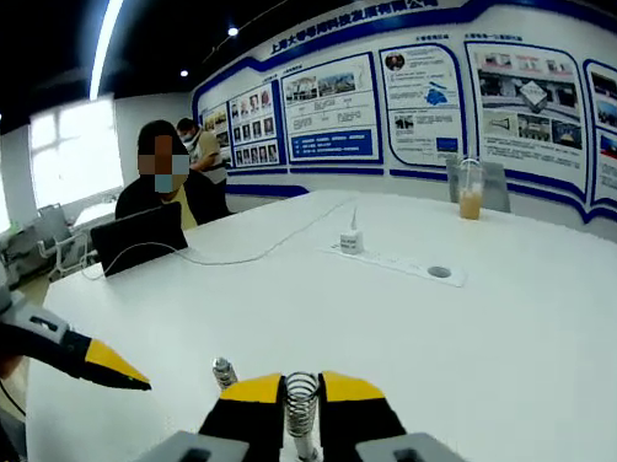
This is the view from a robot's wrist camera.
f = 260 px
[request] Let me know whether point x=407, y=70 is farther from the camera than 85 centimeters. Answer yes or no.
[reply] Yes
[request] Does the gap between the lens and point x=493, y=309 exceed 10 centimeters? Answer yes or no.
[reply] Yes
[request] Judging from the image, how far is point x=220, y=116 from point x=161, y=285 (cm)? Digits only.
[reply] 389.0
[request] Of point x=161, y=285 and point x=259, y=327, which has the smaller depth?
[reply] point x=259, y=327
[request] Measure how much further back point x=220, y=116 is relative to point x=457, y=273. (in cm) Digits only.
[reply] 323.6
